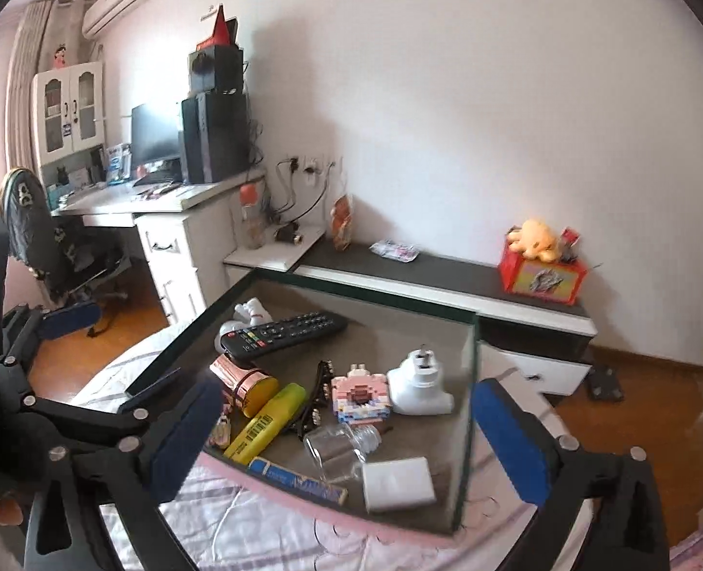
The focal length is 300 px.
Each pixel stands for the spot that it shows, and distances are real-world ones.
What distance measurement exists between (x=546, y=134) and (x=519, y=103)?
0.158m

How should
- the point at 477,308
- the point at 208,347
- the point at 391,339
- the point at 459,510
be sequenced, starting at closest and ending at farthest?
the point at 459,510 → the point at 208,347 → the point at 391,339 → the point at 477,308

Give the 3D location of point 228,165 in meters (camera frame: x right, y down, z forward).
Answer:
(-0.499, -0.498, 1.083)

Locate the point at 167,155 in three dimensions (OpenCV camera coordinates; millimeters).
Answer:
(-924, -667, 1203)

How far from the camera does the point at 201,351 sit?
0.284 metres

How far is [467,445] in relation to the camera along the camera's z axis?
183 mm

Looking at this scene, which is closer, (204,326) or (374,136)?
(204,326)

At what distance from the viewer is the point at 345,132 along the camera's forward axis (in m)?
1.118

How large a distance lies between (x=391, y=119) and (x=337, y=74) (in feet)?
0.985

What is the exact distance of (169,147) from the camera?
3.858 feet

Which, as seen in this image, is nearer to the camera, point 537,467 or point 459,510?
point 537,467

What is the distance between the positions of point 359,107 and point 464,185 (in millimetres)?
524

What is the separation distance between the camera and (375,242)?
1.325 metres

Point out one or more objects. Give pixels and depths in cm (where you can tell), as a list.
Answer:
- clear glass bottle (337, 443)
- white plug adapter (419, 383): 23.7 cm
- rose-gold cylinder (245, 383): 23.1 cm
- pink block-built doughnut (361, 395): 25.1 cm
- white charger block (397, 485): 17.8 cm
- blue bar-shaped packet (298, 480): 18.3 cm

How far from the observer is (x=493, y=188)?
3.480 ft

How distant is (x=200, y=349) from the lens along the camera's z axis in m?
0.283

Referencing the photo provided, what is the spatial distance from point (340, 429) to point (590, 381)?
1512 mm

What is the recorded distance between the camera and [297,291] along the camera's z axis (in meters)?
0.371
